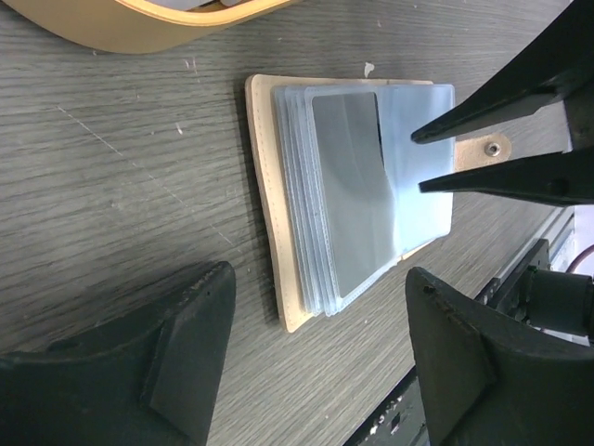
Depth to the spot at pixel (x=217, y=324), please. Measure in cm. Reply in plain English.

Roughly 12.7 cm from the viewpoint.

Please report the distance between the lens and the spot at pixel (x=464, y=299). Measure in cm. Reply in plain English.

Maybe 10.2 cm.

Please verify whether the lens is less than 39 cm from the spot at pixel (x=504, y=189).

Yep.

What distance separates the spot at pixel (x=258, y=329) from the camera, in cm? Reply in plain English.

It's about 16.7 cm away.

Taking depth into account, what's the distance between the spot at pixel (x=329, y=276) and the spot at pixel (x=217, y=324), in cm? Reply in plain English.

Estimated: 5.8 cm.

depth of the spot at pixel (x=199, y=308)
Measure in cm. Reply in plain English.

I'd estimate 10.9 cm.

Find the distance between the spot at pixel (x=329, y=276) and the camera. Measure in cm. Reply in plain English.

The depth is 16.9 cm.

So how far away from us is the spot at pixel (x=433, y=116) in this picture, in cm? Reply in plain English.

Looks like 23.2 cm.

